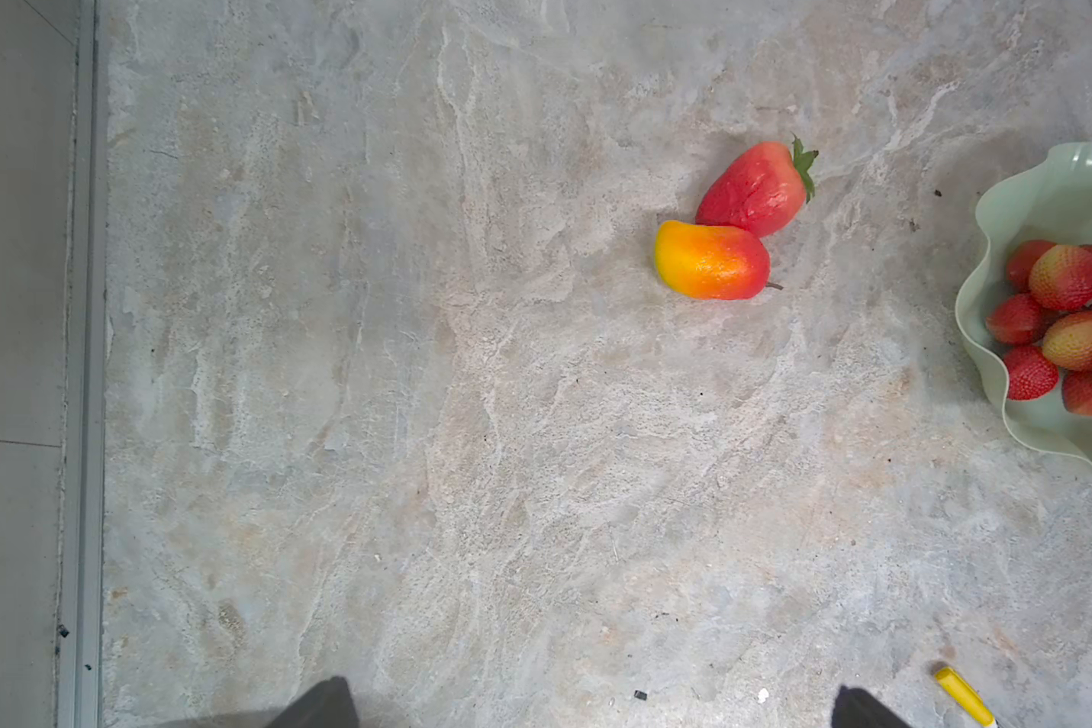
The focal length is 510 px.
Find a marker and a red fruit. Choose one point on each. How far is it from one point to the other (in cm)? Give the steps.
Marker: pixel (949, 678), depth ≈ 35.3 cm
Red fruit: pixel (761, 191), depth ≈ 35.6 cm
Gap across the image ≈ 34.0 cm
Depth gap = 35.6 - 35.3 = 0.3 cm
Total distance = sqrt(gap across the image^2 + depth gap^2) = sqrt(34.0^2 + 0.3^2) = 34.0 cm
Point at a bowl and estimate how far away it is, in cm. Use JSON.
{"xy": [1082, 198], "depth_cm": 39.0}
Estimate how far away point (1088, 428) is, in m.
0.39
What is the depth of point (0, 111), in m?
0.34
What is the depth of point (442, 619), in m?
0.33
